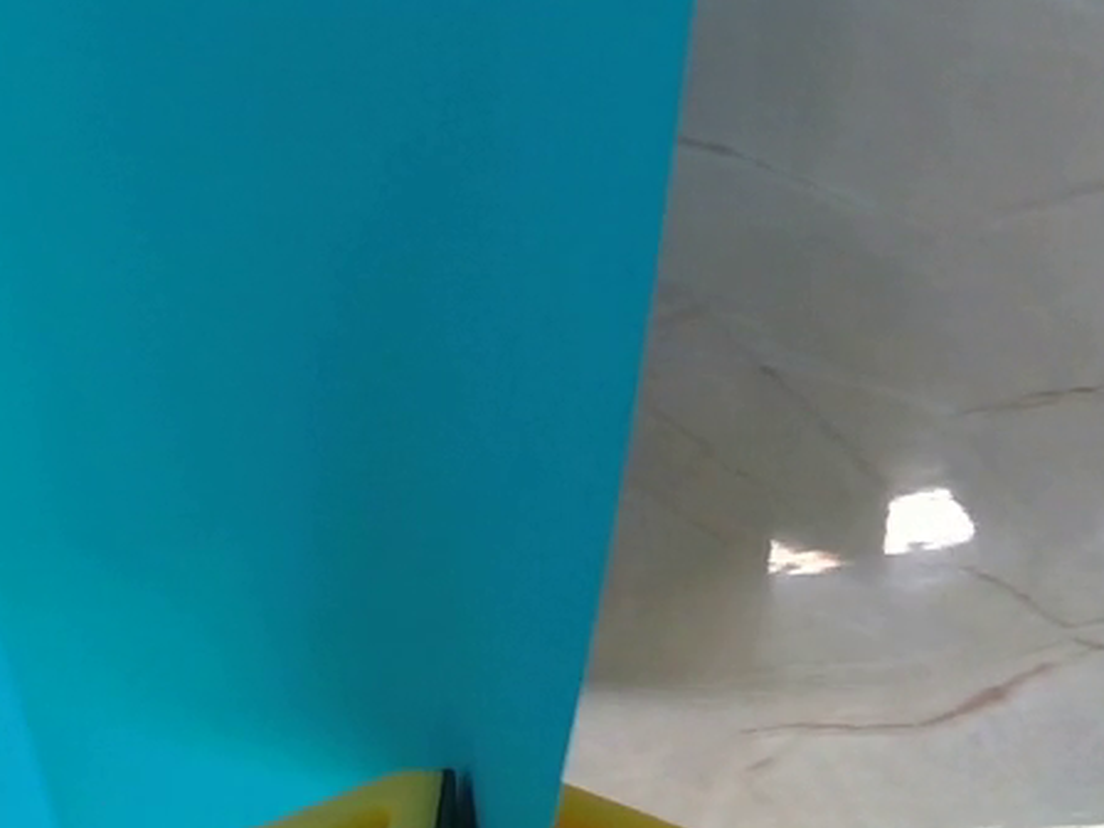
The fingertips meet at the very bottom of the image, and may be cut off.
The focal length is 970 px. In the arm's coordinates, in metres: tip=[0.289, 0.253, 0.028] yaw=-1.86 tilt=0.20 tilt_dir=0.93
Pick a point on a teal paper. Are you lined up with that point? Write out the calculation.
Teal paper: at (168, 230)
Spot straight below the gripper: (487, 725)
Gap right in the picture: about -0.029 m
Gap up in the picture: about 0.054 m
Picture right, in the arm's axes = (cos(yaw), sin(yaw)) = (cos(-1.86), sin(-1.86)) = (-0.285, -0.958)
Picture up, in the arm's axes = (-sin(yaw), cos(yaw)) = (0.958, -0.285)
Move = gap right * picture right + gap up * picture up = -0.029 * (-0.285, -0.958) + 0.054 * (0.958, -0.285) = (0.060, 0.012) m
New position = tip + move = (0.289, 0.253) + (0.060, 0.012) = (0.349, 0.265) m
Length of the move = sqrt(0.060^2 + 0.012^2) = 0.061 m
Lined up (within 0.02 m)? 0.061 >= 0.02, so no
